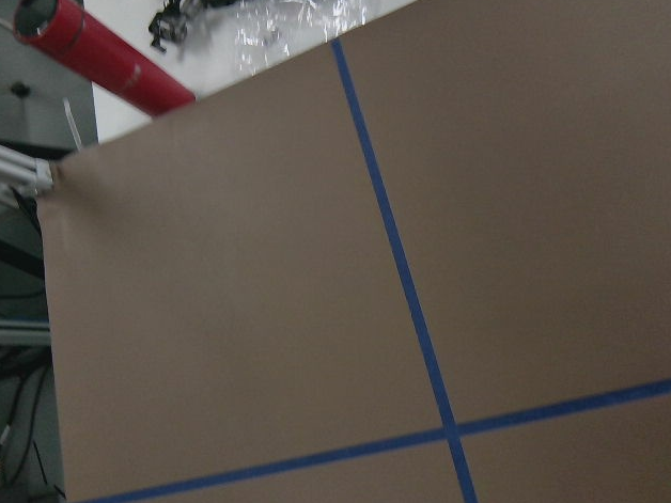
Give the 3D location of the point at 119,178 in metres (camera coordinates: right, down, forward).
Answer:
(-0.227, -0.076, 0.523)

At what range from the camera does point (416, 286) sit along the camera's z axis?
41.4cm

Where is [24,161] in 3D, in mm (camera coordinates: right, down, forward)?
(-318, -92, 508)

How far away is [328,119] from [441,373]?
24.7 cm

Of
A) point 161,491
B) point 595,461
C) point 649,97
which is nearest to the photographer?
point 595,461

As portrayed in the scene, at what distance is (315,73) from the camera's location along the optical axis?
1.551 feet

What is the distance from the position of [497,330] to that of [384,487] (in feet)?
0.51

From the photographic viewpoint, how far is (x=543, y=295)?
0.38 metres

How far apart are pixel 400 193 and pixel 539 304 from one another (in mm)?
144

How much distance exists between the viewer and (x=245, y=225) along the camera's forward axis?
1.541ft

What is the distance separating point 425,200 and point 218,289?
0.21 metres

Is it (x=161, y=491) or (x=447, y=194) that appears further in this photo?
(x=161, y=491)

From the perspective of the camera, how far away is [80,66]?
1.459ft

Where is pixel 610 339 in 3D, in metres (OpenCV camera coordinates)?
(0.203, 0.065, 0.365)

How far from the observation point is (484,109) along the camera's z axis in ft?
1.37

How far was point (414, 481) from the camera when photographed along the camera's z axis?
392mm

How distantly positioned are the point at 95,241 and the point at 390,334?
324mm

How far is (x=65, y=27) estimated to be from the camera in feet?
1.37

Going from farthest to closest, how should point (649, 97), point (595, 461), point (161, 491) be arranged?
point (161, 491) → point (649, 97) → point (595, 461)

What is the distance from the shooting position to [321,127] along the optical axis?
0.46m

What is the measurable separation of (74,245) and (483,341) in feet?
1.39

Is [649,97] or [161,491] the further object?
[161,491]

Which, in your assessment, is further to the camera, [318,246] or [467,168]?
[318,246]
